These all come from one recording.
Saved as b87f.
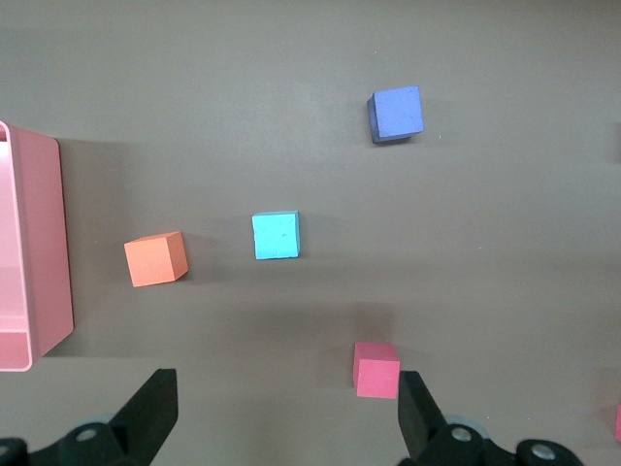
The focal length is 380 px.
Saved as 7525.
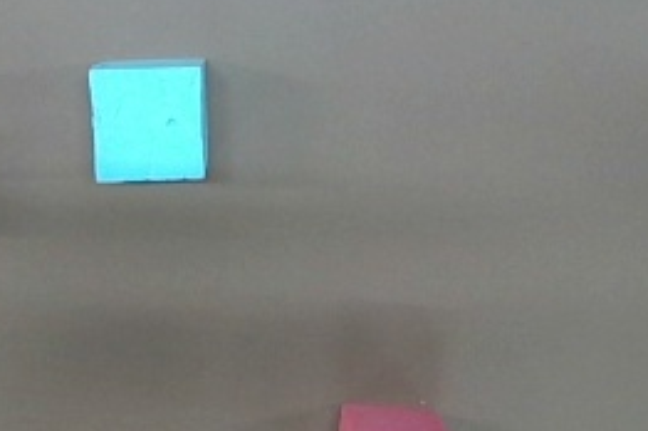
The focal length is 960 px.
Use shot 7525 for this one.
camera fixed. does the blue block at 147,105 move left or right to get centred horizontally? right
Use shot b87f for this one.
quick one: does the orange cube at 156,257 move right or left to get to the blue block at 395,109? right
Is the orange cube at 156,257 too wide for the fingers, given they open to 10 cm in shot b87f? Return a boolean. false
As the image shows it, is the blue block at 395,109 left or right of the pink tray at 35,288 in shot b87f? right
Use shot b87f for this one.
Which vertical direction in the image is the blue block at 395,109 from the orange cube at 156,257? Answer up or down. up
